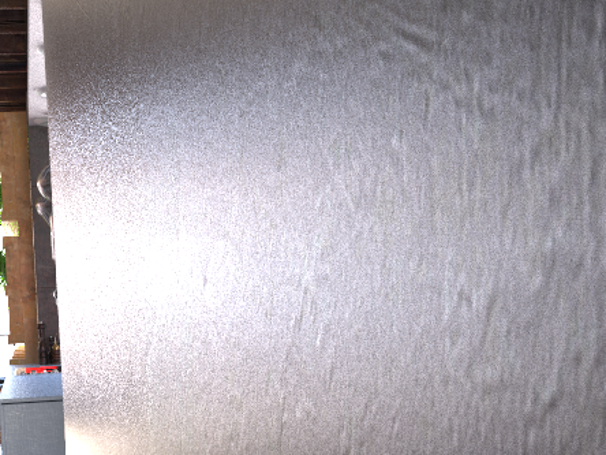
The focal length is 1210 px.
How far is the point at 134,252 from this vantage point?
2.72ft

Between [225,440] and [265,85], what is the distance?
0.53ft

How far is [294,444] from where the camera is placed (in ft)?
1.14

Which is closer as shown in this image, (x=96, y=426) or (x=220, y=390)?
(x=220, y=390)

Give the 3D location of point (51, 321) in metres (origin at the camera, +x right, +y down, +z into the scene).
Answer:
(-1.67, 0.62, 7.94)

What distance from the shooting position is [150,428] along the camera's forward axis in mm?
772

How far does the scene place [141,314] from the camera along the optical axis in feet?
2.63

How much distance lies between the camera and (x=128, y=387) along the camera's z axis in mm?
930

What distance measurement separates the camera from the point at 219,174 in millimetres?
462

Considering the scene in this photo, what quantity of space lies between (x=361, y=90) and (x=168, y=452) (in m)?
0.44

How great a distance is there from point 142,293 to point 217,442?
0.30 m

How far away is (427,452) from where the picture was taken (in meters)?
0.23

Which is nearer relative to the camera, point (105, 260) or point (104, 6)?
point (104, 6)

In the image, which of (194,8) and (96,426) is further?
(96,426)

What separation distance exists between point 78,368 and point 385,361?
170 cm

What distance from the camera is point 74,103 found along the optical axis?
1.59 m

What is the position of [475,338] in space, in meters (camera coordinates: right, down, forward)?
(0.03, 0.02, 0.21)

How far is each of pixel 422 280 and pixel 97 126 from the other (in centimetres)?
95

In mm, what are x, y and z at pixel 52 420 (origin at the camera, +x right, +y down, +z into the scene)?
(-1060, 812, 5029)

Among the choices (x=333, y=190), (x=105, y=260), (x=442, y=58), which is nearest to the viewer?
(x=442, y=58)

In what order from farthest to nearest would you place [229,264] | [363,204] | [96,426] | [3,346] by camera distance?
[3,346], [96,426], [229,264], [363,204]

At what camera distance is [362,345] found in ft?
0.90

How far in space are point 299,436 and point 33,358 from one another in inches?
313
